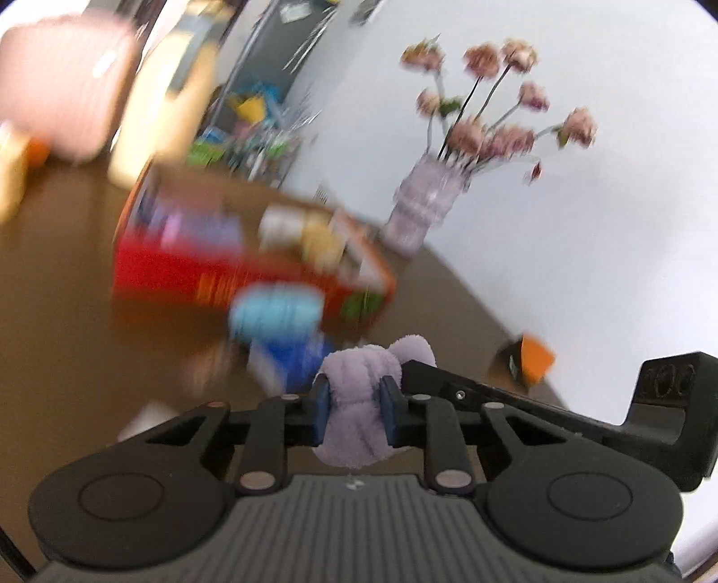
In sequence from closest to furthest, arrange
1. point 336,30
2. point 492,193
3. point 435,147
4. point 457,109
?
point 457,109 < point 492,193 < point 435,147 < point 336,30

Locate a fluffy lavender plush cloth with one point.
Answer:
[359, 381]

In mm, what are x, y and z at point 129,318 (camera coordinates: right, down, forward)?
(-206, 16, 254)

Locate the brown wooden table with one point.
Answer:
(67, 313)

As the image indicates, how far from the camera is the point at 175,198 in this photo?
39.0 cm

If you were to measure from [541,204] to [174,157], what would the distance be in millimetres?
786

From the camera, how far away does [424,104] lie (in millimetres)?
656

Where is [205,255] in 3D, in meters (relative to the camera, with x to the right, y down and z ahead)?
(-0.137, -0.041, 0.281)

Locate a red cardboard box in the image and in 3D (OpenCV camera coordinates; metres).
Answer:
(179,268), at (-0.165, -0.029, 0.280)

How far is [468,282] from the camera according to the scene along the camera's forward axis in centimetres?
87.1

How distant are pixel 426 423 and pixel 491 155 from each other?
668 mm

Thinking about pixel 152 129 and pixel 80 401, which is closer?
pixel 80 401

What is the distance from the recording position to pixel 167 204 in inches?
14.62

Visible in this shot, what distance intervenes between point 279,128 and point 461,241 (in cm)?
177.0

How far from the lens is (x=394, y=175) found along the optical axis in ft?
4.011

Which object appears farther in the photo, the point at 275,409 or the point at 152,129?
the point at 152,129

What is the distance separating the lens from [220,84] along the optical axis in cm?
326.5

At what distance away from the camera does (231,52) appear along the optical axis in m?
3.159

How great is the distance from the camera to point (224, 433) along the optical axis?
0.082m

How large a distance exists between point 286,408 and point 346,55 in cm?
234.7
